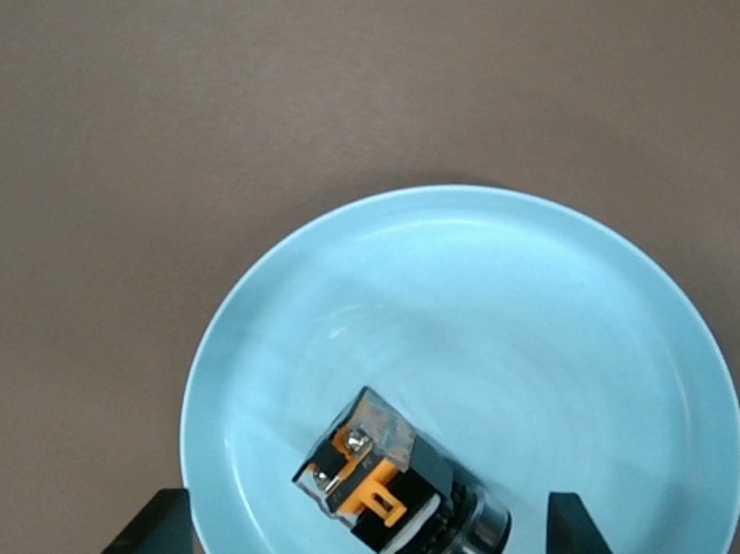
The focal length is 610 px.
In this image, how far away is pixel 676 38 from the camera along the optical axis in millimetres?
189

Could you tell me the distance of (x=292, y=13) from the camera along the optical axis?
0.681 ft

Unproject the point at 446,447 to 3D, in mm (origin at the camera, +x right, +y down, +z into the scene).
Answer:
(28, 61, 213)

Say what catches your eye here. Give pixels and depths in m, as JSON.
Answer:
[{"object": "blue plate", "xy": [558, 321], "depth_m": 0.200}, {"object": "orange switch", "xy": [399, 498], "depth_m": 0.184}]

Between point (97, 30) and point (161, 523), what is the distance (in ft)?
0.56

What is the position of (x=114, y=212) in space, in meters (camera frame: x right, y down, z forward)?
(-0.093, -0.023, 0.226)

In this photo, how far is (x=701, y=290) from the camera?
0.645 ft

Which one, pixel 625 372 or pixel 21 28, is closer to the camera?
pixel 625 372

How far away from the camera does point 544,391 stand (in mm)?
204

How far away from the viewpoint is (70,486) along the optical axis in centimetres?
24.3

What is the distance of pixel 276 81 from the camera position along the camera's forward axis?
0.21 meters

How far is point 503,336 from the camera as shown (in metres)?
0.20

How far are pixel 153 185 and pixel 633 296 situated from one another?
0.17m

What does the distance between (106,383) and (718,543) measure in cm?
22.4

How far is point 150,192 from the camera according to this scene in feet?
0.73

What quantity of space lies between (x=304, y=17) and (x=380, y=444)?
0.14m

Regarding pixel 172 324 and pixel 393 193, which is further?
pixel 172 324
